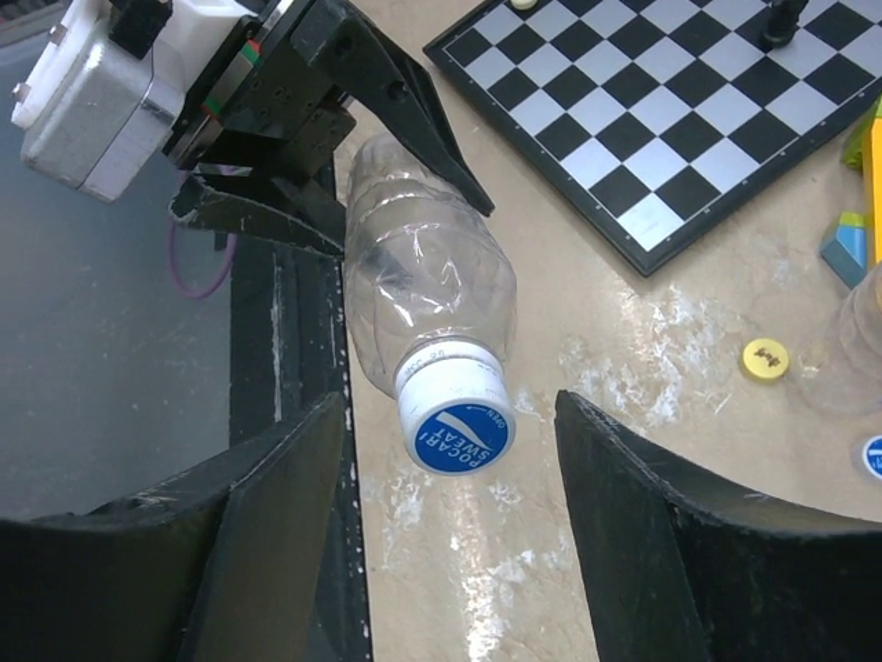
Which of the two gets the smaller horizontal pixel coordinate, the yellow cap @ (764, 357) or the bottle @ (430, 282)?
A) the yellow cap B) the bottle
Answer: B
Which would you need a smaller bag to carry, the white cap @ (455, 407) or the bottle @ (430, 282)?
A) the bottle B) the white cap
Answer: B
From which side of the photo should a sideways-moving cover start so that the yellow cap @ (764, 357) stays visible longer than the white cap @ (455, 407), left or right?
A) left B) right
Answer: A
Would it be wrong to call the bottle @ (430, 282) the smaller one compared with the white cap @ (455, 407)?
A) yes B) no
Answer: A
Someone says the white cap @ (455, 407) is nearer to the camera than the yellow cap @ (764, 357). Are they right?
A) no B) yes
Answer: B
